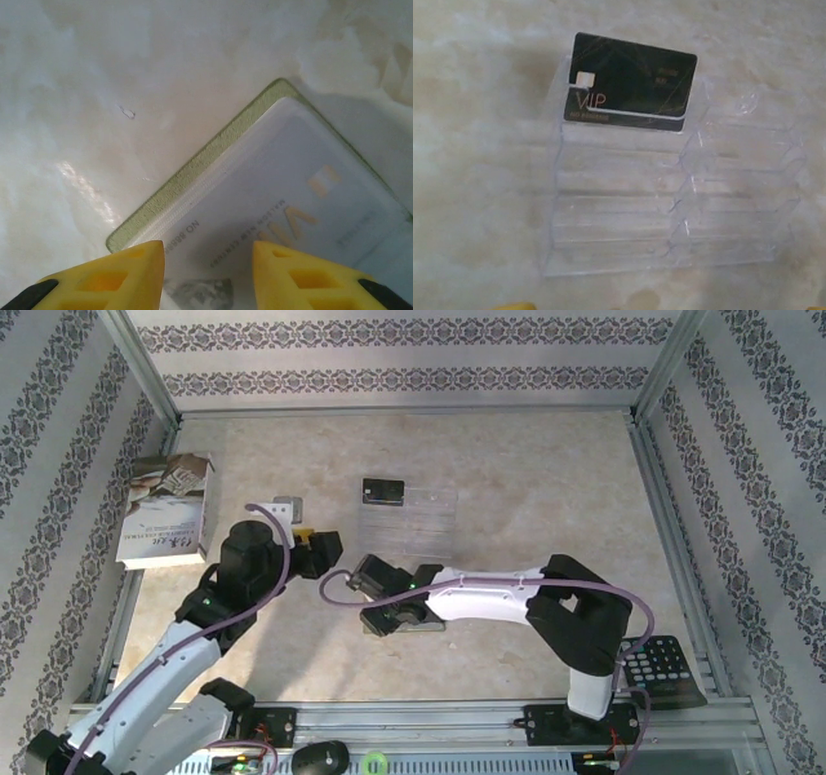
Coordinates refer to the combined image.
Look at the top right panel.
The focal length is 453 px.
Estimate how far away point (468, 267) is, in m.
0.27
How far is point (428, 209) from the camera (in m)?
0.28
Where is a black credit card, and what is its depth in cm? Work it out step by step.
Location: (631, 82)
Opposite edges: (621, 125), (637, 44)
Apparent size = sqrt((637 - 621)^2 + (125 - 44)^2) = 83 px
Physical size ≈ 5.2 cm
Depth = focal length * physical size / apparent size = 453 * 5.2 / 83 = 28.4 cm
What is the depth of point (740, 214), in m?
0.40
